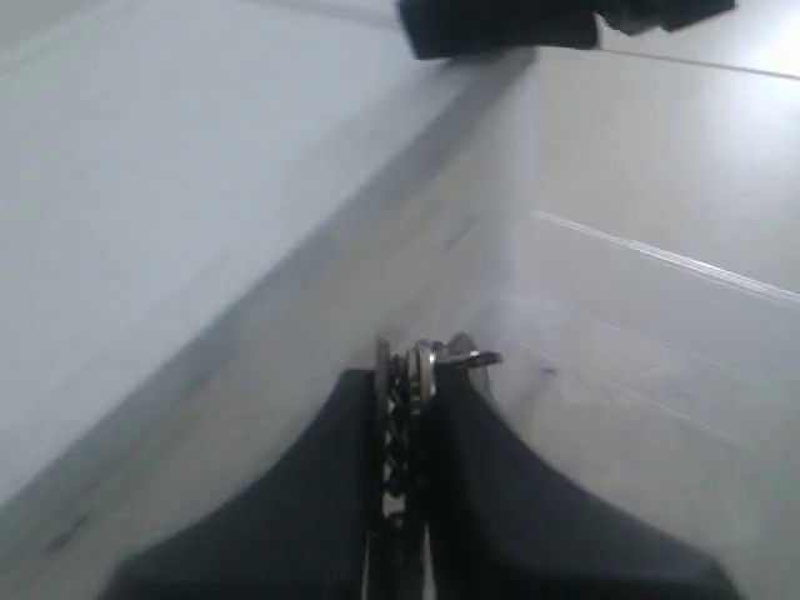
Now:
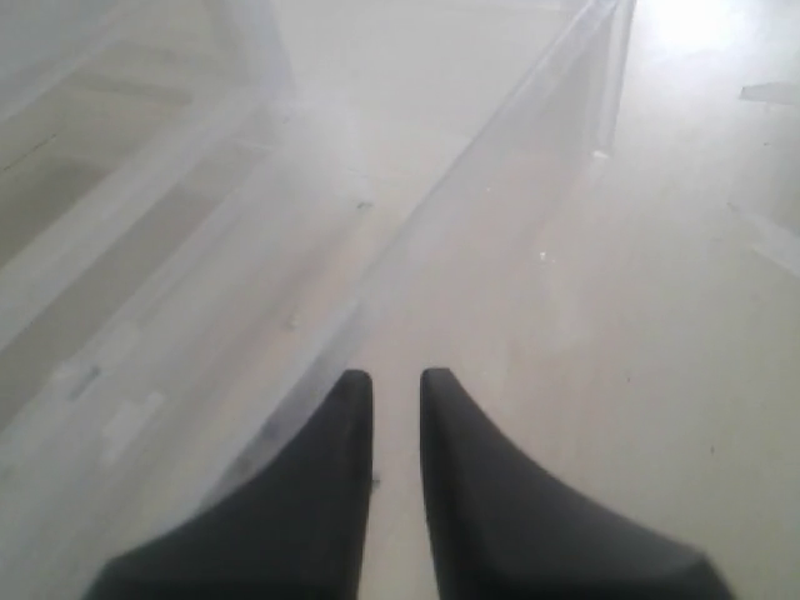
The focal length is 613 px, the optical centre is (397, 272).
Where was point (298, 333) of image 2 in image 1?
hidden
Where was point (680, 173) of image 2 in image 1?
out of view
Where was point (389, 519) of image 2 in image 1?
out of view
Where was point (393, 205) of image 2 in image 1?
[572, 379]
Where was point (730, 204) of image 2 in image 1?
out of view
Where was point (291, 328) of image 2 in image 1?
hidden
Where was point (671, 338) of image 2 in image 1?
out of view
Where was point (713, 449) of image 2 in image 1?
out of view
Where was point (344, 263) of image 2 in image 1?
[535, 428]
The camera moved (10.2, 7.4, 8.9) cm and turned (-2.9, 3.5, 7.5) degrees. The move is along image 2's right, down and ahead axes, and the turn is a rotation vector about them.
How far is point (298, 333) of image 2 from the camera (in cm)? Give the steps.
Match in image 1: hidden, so can't triangulate
Depth by eye ~ 29.0 cm
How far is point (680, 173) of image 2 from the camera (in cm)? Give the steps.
Match in image 1: out of view, so can't triangulate
Depth by eye ~ 31.1 cm
